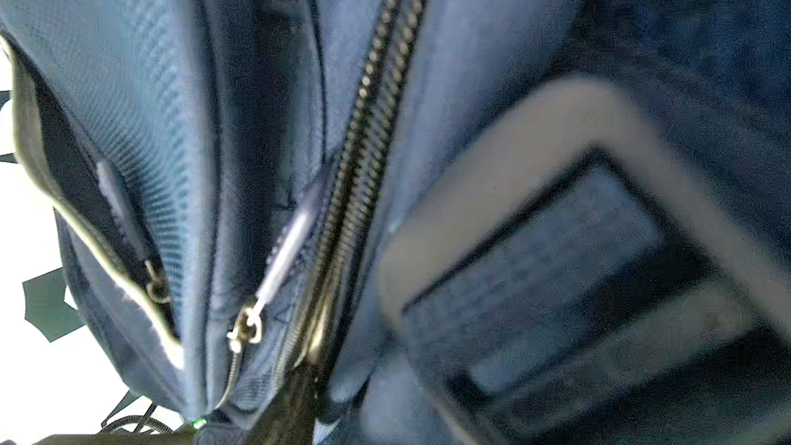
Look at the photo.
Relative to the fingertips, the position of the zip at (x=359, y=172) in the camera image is higher.
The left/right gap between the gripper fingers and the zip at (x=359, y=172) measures 8 millimetres left.
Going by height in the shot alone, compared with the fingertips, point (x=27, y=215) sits higher.
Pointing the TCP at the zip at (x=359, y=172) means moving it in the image up.
